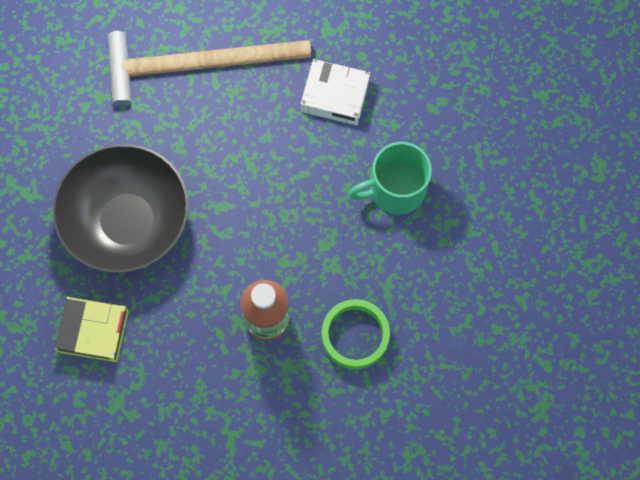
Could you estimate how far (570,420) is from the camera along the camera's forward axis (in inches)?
60.15

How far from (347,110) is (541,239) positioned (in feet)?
1.097

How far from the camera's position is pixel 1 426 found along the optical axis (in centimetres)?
152.0

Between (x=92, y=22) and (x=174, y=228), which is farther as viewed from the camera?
(x=92, y=22)

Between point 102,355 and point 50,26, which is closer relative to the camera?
point 102,355

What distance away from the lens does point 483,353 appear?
1.553 m

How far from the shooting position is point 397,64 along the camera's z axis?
1678mm

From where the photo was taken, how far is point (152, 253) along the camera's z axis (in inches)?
61.80

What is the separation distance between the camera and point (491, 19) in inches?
66.95

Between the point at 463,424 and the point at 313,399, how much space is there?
20.7 centimetres

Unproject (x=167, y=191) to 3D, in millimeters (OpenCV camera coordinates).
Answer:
(-217, -69, 1596)

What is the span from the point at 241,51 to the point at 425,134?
0.298m

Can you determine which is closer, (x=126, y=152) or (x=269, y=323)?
(x=269, y=323)

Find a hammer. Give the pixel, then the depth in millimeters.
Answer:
(188, 61), 1650 millimeters

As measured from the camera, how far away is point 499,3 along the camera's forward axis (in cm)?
170.8

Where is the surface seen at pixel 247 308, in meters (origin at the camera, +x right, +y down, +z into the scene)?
(-0.094, 0.089, 1.459)

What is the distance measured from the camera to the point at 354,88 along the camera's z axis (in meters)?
1.634

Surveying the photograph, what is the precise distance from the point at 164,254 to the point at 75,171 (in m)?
0.180
